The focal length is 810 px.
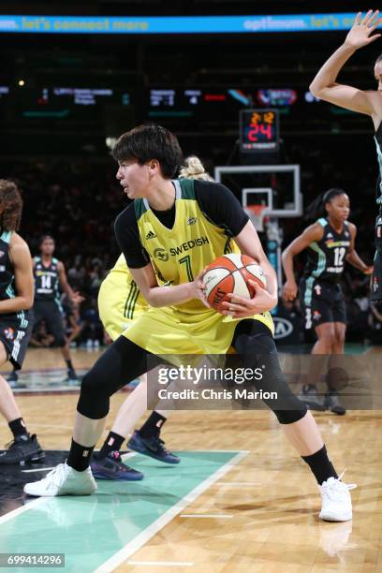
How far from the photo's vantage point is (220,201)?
382 centimetres

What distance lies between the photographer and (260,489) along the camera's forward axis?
4648 millimetres

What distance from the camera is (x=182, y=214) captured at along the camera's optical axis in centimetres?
389

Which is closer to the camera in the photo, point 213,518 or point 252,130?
point 213,518

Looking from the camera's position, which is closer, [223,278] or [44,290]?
[223,278]

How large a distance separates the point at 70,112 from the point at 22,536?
70.0 feet

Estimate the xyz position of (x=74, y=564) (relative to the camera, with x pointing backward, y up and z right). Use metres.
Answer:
(-3.19, -1.09, -0.46)

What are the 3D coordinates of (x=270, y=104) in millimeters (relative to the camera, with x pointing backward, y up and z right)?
(-22984, 5147, 2236)

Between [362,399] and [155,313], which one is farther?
[362,399]

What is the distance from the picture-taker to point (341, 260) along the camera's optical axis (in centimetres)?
832

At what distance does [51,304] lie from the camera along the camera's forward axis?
11.1 m

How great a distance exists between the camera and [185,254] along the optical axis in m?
3.94

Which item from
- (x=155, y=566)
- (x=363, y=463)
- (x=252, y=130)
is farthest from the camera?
(x=252, y=130)

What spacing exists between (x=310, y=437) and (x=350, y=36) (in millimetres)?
2031

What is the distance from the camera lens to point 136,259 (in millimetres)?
4020

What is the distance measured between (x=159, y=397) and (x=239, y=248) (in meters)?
1.55

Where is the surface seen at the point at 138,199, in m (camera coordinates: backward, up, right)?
(-4.02, 0.43, -0.26)

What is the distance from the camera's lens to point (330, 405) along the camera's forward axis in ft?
26.6

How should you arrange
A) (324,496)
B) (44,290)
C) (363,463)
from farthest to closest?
1. (44,290)
2. (363,463)
3. (324,496)

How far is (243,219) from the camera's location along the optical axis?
3.83 metres

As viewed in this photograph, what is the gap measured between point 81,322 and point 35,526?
15.8 m

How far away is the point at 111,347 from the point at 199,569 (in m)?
1.29

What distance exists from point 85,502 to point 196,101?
66.2 ft
